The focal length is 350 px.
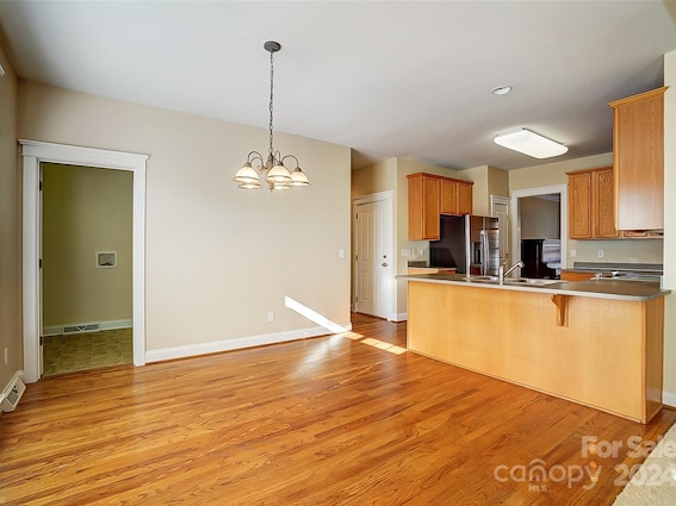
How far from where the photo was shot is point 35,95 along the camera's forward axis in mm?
2998

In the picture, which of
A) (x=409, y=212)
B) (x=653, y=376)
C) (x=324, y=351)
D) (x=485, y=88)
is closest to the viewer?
(x=653, y=376)

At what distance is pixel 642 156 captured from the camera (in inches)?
115

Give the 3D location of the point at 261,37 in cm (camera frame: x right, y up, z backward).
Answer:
(-53, 150, -241)

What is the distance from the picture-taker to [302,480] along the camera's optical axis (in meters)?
1.81

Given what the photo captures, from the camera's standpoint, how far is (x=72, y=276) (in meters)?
4.71

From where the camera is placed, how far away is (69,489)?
1683 millimetres

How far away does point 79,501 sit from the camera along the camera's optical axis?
1.60m

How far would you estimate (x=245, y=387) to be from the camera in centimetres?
298

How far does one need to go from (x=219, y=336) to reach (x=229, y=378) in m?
0.84

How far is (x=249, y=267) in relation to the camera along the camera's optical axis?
4137mm

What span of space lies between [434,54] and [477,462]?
108 inches

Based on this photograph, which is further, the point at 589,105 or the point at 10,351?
the point at 589,105

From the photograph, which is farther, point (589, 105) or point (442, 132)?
point (442, 132)

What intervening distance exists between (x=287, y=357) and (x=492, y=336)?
206cm

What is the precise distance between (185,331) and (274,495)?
2.46 metres

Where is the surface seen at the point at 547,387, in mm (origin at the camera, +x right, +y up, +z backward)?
(1703, -1099, -2936)

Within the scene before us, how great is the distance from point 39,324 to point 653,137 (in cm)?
543

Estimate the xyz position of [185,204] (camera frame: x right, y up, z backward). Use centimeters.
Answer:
(-165, 52, -370)

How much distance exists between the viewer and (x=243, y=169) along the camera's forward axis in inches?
103

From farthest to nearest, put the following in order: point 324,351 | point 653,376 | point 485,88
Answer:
1. point 324,351
2. point 485,88
3. point 653,376

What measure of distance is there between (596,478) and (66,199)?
20.1 feet

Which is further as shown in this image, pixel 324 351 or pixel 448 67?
pixel 324 351
